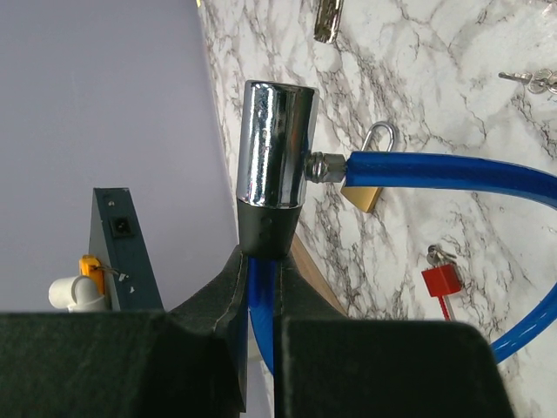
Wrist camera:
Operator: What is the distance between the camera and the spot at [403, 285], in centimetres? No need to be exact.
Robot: It's roughly 43 cm from the lens.
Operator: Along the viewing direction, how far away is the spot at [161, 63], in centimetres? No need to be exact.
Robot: Estimated at 80 cm.
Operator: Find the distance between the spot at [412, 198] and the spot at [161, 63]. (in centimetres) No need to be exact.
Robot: About 67 cm apart.
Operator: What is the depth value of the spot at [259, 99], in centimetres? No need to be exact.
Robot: Maybe 10 cm.
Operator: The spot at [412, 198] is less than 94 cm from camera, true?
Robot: yes
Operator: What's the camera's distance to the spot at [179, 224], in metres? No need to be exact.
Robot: I'd say 0.75 m.
